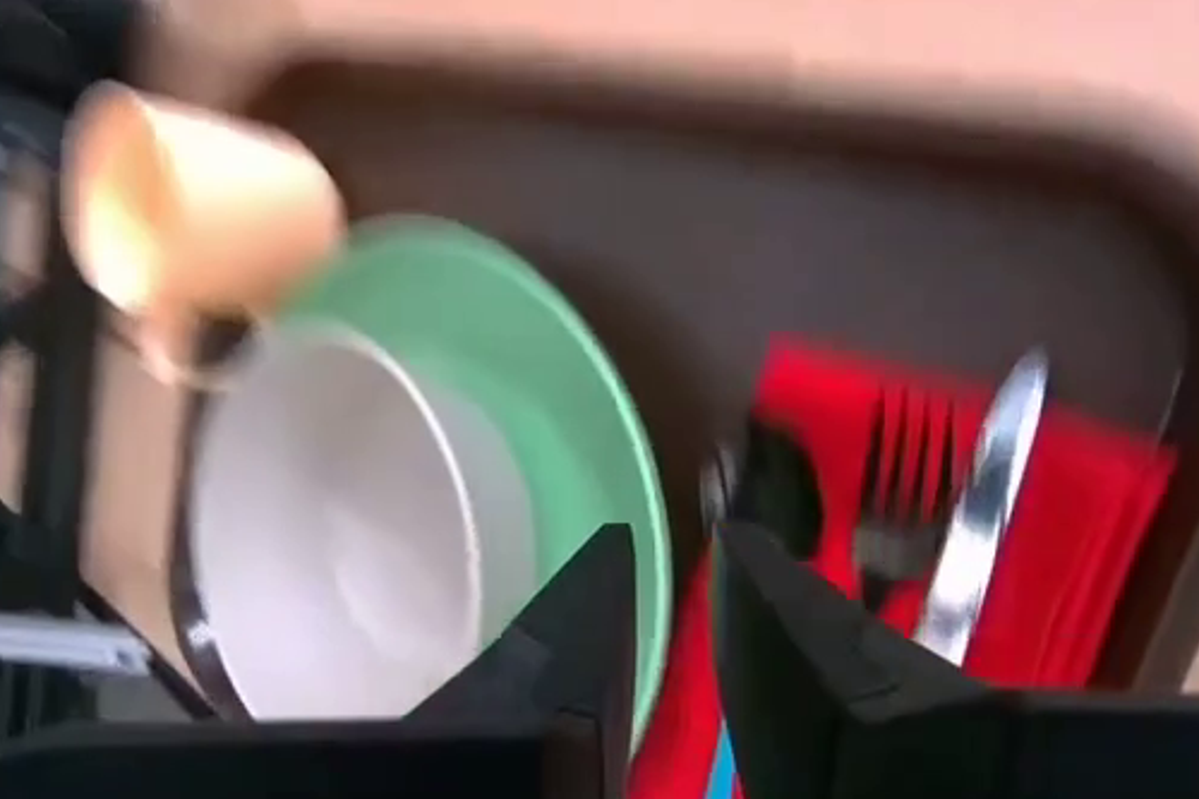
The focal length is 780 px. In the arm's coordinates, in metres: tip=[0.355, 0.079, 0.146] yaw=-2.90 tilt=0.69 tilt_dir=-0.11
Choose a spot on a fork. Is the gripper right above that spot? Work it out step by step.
Fork: at (902, 466)
Spot straight below the gripper: (940, 430)
Offset right in the image ≈ -0.009 m
Offset up in the image ≈ -0.011 m
Image right, in the arm's axes = (cos(yaw), sin(yaw)) = (cos(-2.90), sin(-2.90)) = (-0.971, -0.239)
Image up, in the arm's axes = (-sin(yaw), cos(yaw)) = (0.239, -0.971)
Move = offset right × image right + offset up × image up = -0.009 × (-0.971, -0.239) + (-0.011) × (0.239, -0.971) = (0.006, 0.013) m
Target = tip + move = (0.355, 0.079) + (0.006, 0.013) = (0.361, 0.092) m
Length of the move = √(0.006² + 0.013²) = 0.014 m
Lined up (within 0.02 m)? 0.014 < 0.02, so yes
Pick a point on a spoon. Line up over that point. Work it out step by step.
Spoon: at (770, 495)
Spot straight below the gripper: (940, 430)
Offset right in the image ≈ -0.045 m
Offset up in the image ≈ -0.023 m
Image right, in the arm's axes = (cos(yaw), sin(yaw)) = (cos(-2.90), sin(-2.90)) = (-0.971, -0.239)
Image up, in the arm's axes = (-sin(yaw), cos(yaw)) = (0.239, -0.971)
Move = offset right × image right + offset up × image up = -0.045 × (-0.971, -0.239) + (-0.023) × (0.239, -0.971) = (0.038, 0.033) m
Target = tip + move = (0.355, 0.079) + (0.038, 0.033) = (0.393, 0.112) m
Length of the move = √(0.038² + 0.033²) = 0.050 m
Lined up already (within 0.02 m)? 0.050 ≥ 0.02, so no
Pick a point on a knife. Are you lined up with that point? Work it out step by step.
Knife: at (991, 502)
Spot straight below the gripper: (940, 430)
Offset right in the image ≈ 0.015 m
Offset up in the image ≈ -0.017 m
Image right, in the arm's axes = (cos(yaw), sin(yaw)) = (cos(-2.90), sin(-2.90)) = (-0.971, -0.239)
Image up, in the arm's axes = (-sin(yaw), cos(yaw)) = (0.239, -0.971)
Move = offset right × image right + offset up × image up = 0.015 × (-0.971, -0.239) + (-0.017) × (0.239, -0.971) = (-0.019, 0.013) m
Target = tip + move = (0.355, 0.079) + (-0.019, 0.013) = (0.336, 0.092) m
Length of the move = √((-0.019)² + 0.013²) = 0.023 m
Lined up (within 0.02 m)? 0.023 ≥ 0.02, so no
